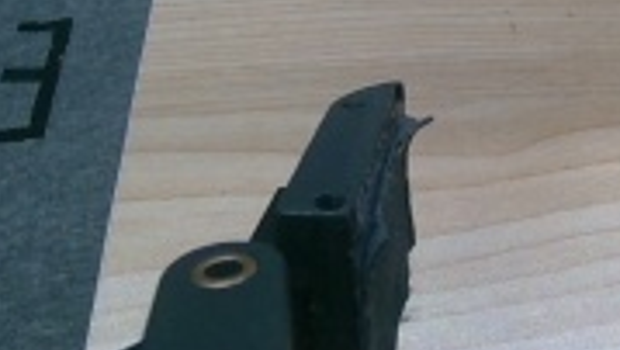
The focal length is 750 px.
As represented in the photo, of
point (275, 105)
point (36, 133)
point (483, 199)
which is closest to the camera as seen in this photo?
point (483, 199)

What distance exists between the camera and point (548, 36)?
0.695 feet

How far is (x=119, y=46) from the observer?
1.203 m

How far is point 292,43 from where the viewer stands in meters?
0.220

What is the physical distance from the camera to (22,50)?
122.3 cm

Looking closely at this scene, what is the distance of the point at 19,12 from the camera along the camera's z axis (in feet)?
4.170

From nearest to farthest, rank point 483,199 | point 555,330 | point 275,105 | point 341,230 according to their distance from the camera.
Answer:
point 341,230, point 555,330, point 483,199, point 275,105

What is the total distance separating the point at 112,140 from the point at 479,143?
0.967 m

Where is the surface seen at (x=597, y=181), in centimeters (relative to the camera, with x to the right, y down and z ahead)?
(7.3, 0.2, 18.4)

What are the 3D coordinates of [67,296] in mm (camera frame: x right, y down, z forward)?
(-279, 141, 992)

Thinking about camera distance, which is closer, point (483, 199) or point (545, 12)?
point (483, 199)

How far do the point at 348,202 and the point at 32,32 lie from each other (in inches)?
49.49

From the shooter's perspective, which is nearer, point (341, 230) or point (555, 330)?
point (341, 230)

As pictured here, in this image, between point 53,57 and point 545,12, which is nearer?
point 545,12

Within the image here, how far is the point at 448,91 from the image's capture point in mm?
205

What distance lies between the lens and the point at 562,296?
17.0 centimetres

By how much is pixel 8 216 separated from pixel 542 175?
97.8 cm

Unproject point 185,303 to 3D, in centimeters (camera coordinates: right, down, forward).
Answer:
(-1.0, 1.1, 7.0)

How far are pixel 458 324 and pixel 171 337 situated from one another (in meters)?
0.115

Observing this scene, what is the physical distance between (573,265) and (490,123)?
0.045 metres

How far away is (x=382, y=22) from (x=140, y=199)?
8.3 centimetres

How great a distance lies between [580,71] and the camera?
20.4 cm

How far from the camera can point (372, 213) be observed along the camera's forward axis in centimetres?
8.2
